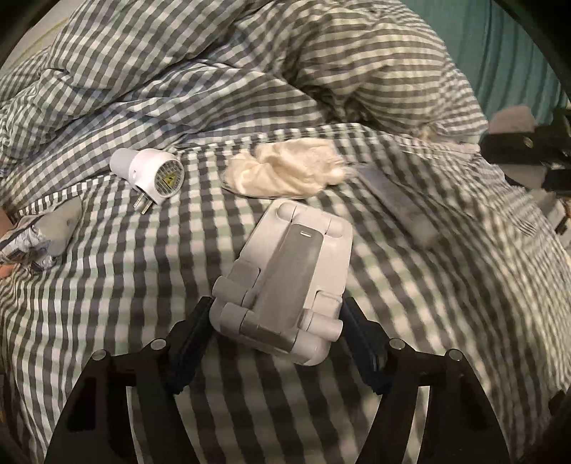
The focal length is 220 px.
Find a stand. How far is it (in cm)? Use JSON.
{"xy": [286, 282], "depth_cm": 10.5}
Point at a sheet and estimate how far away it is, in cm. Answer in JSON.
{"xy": [107, 286], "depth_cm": 11.8}
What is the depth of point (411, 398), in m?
0.04
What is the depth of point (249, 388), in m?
0.09
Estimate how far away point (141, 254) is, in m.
0.14
